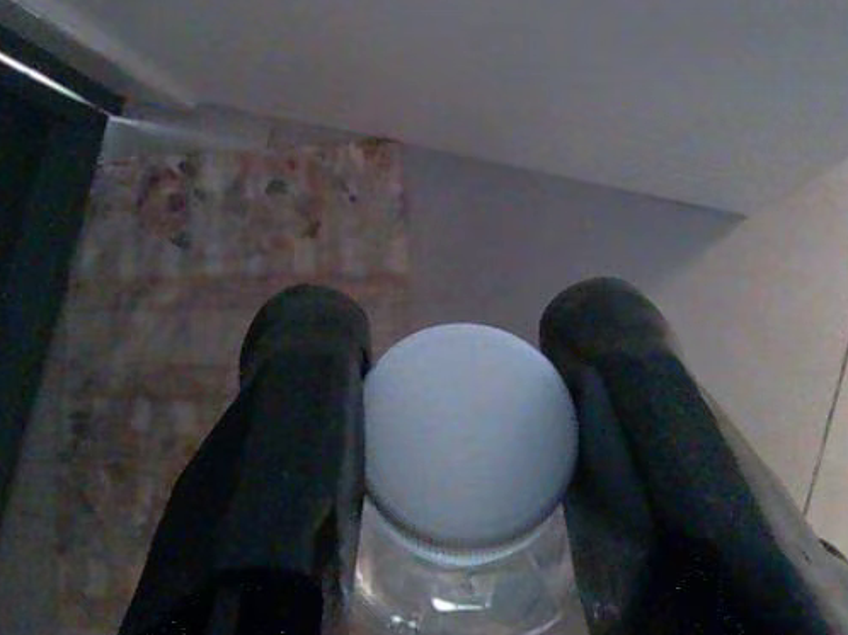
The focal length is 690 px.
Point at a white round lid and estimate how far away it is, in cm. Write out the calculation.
Pixel: (469, 411)
Opposite edges: (470, 324), (470, 547)
Apparent size = 547 - 324 = 223 px
Real size ≈ 2.7 cm
Depth = focal length * real size / apparent size = 690 * 2.7 / 223 = 8.4 cm
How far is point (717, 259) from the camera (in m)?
0.622
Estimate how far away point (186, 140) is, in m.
0.749
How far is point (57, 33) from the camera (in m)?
0.592
